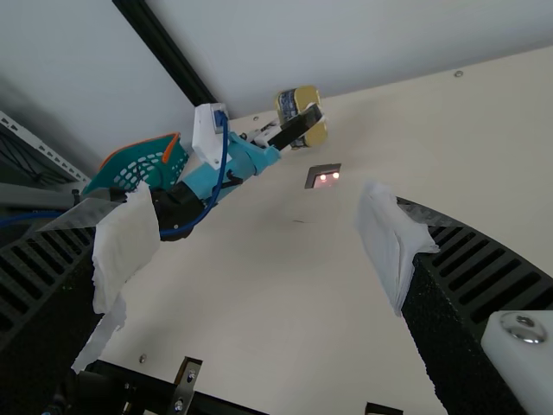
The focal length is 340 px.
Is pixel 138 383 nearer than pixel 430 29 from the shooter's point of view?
Yes

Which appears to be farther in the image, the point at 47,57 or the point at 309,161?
the point at 47,57

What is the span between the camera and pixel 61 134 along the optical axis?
49.77 inches

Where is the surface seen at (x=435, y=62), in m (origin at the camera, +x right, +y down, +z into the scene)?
(0.304, -0.278, 0.647)

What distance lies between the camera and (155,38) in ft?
2.450

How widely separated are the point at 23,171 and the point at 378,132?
1307 mm

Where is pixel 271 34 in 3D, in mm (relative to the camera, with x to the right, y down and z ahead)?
(-11, -359, 700)

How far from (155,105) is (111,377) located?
73.1 centimetres

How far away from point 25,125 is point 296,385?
1418mm

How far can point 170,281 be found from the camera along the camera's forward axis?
633 millimetres

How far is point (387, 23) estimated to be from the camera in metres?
0.617

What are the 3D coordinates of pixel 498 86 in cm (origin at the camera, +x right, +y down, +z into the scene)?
(35.2, -19.1, 53.2)

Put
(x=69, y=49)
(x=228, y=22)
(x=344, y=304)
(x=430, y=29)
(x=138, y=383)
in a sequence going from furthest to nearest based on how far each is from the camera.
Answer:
(x=69, y=49)
(x=228, y=22)
(x=430, y=29)
(x=138, y=383)
(x=344, y=304)

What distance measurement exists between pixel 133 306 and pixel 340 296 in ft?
1.339

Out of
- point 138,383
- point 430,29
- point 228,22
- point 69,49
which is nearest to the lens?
point 138,383

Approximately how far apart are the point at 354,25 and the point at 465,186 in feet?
1.236

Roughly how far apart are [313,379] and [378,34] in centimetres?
60.2

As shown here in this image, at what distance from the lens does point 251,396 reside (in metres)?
0.435

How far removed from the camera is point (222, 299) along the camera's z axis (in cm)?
55.0

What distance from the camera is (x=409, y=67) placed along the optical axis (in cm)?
66.9

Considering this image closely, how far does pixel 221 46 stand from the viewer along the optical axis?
759mm

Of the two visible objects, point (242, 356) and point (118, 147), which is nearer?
point (242, 356)

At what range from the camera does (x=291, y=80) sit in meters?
0.779
